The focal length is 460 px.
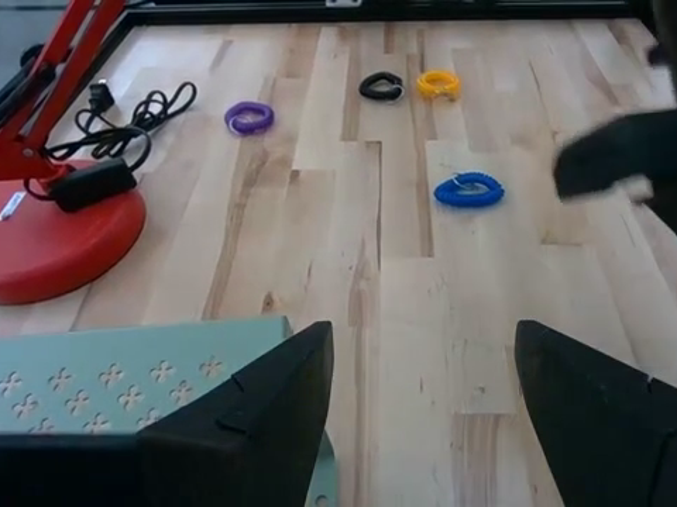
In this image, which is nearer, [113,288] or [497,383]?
[497,383]

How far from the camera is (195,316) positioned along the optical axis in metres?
0.350

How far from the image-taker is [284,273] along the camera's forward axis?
0.368m

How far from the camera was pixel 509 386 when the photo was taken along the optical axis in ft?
0.943

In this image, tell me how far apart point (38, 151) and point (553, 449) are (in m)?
0.417

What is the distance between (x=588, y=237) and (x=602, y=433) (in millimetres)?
339

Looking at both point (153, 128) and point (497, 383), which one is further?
point (153, 128)

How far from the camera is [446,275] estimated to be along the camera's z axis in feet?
1.151

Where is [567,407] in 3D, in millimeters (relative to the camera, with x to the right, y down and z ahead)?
(42, 28, 78)

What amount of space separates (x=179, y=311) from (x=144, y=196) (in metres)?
0.145

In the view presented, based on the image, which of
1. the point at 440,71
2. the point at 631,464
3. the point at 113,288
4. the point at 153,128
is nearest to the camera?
the point at 631,464

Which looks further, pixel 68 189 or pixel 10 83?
pixel 68 189

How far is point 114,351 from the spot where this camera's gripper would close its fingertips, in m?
0.111

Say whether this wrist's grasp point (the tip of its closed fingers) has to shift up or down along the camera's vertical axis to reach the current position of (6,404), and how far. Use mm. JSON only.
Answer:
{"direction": "down", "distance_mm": 27}

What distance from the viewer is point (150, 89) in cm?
56.9

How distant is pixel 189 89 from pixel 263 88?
84mm

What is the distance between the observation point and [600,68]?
0.529 m

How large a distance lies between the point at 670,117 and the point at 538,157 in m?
0.271

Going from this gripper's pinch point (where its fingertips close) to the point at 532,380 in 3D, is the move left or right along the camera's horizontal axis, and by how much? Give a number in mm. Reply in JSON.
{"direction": "right", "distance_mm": 20}

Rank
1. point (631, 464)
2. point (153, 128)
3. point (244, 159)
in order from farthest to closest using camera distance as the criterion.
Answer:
point (153, 128), point (244, 159), point (631, 464)

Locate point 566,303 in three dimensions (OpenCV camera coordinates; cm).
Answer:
(16.9, 3.7, 32.3)

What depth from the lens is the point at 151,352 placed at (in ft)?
0.518

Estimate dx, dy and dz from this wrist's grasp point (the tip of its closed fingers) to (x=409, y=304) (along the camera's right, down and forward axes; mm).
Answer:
(32, 18, 229)

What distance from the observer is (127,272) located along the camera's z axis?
0.384 metres

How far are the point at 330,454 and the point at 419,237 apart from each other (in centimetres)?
18.6

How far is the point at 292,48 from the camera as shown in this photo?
0.612m

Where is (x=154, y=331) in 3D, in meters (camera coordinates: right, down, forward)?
(-0.064, 0.027, 0.166)
